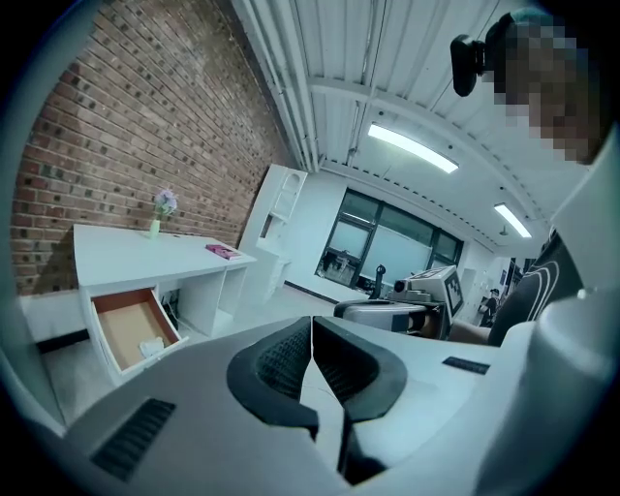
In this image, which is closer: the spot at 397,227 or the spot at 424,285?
The spot at 424,285
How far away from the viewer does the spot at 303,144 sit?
About 7.5ft
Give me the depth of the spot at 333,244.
About 11.8ft
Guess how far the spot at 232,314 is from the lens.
About 4.6ft
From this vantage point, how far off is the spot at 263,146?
About 5.8ft
